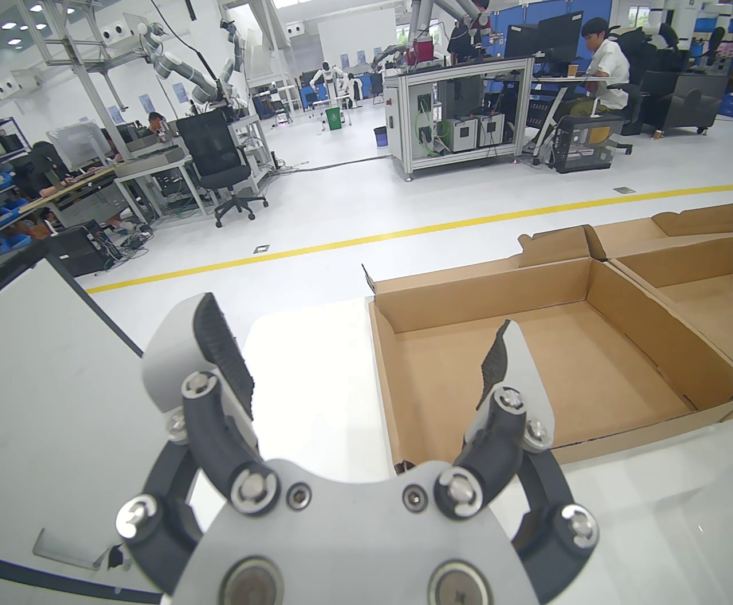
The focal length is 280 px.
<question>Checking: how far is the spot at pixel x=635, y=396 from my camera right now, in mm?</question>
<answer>approximately 272 millimetres</answer>
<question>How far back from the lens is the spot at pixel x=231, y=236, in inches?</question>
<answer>approximately 102.9 inches</answer>
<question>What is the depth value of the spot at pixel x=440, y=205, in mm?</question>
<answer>approximately 2335 millimetres</answer>
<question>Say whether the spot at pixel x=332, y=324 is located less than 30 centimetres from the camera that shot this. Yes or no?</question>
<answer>no</answer>
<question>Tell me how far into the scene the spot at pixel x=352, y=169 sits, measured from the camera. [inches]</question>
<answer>approximately 138.4 inches</answer>
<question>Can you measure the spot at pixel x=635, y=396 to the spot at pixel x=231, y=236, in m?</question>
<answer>approximately 2.892 metres</answer>
